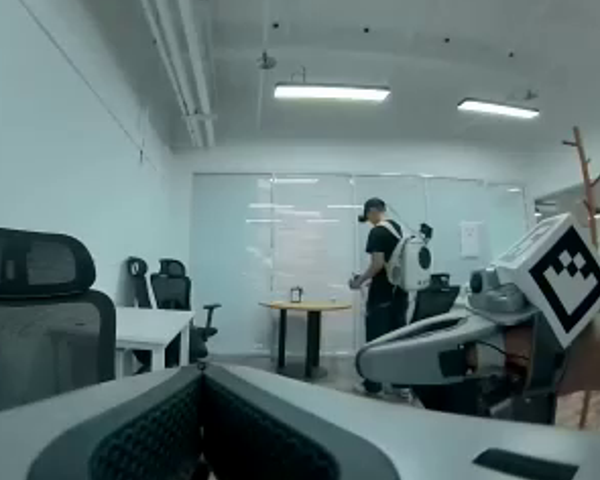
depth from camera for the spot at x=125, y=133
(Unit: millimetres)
2090

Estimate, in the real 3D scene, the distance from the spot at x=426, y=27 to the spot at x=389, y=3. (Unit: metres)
0.682

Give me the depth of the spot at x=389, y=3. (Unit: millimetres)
2994

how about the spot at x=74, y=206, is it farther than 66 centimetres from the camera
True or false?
true

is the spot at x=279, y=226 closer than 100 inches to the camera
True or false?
false

